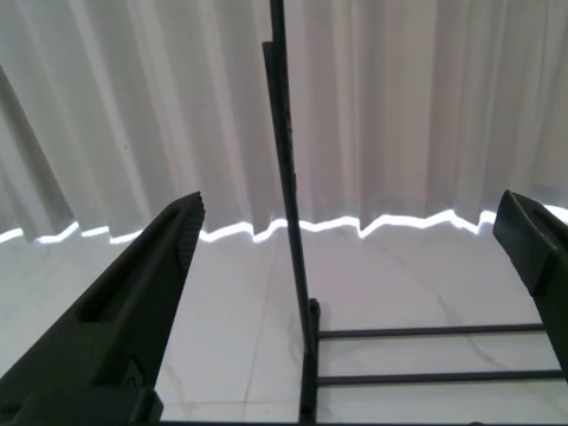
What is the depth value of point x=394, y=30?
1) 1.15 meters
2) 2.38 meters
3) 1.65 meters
1)
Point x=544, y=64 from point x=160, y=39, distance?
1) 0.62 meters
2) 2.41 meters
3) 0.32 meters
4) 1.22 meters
4)
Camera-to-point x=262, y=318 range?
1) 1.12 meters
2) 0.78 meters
1)
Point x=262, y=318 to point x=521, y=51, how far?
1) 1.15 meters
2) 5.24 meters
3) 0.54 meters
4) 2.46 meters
1)
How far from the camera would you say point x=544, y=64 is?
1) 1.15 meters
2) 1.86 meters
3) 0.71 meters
1)
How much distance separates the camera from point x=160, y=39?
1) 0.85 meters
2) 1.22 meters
2)
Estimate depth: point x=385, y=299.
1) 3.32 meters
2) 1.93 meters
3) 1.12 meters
3)
